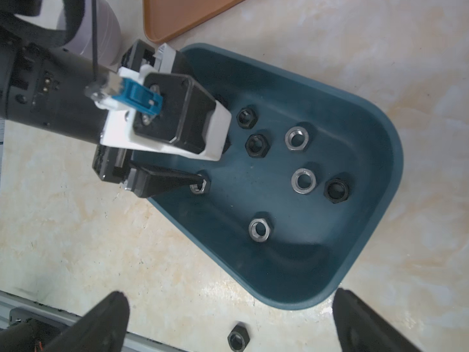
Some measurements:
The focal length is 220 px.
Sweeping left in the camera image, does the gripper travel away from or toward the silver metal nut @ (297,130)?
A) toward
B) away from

B)

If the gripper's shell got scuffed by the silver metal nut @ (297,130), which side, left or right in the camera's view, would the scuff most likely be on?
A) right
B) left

A)

